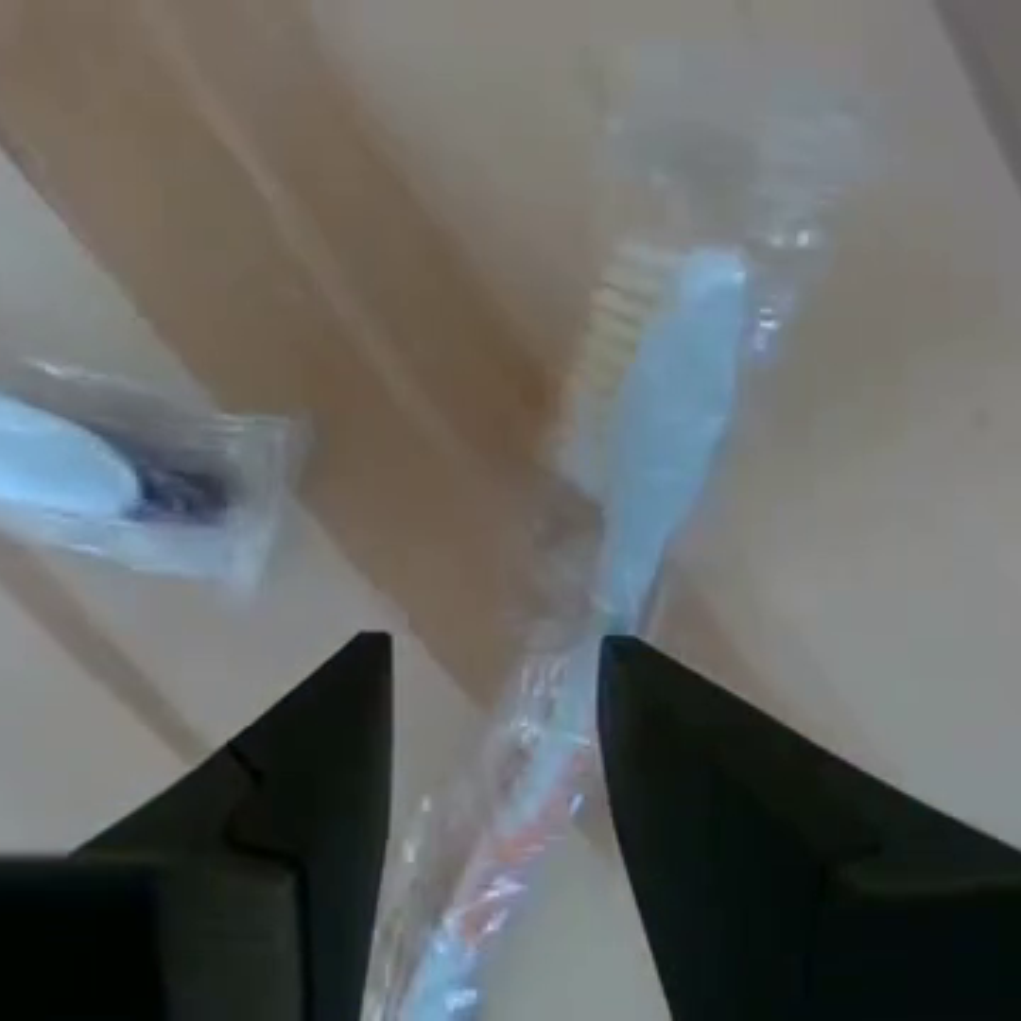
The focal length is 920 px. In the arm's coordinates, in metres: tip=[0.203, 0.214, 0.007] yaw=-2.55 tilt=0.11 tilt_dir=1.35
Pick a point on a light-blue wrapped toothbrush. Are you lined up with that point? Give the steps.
Light-blue wrapped toothbrush: pixel (636, 426)
Going straight down, the gripper lands at: (494, 587)
Error right in the image ≈ 0.017 m
Error up in the image ≈ 0.024 m
Image right, in the arm's axes = (cos(yaw), sin(yaw)) = (cos(-2.55), sin(-2.55)) = (-0.830, -0.558)
Image up, in the arm's axes = (-sin(yaw), cos(yaw)) = (0.558, -0.830)
Move = error right · image right + error up · image up = 0.017 · (-0.830, -0.558) + 0.024 · (0.558, -0.830) = (-0.001, -0.029) m
Goal = tip + move = (0.203, 0.214) + (-0.001, -0.029) = (0.202, 0.185) m
Distance to move = √((-0.001)² + (-0.029)²) = 0.029 m
Lined up (within 0.02 m)? 0.029 ≥ 0.02, so no
